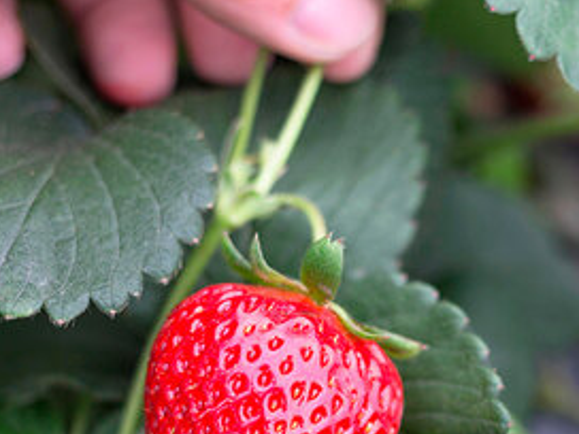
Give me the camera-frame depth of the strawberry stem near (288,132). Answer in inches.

9

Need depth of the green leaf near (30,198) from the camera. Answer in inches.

9

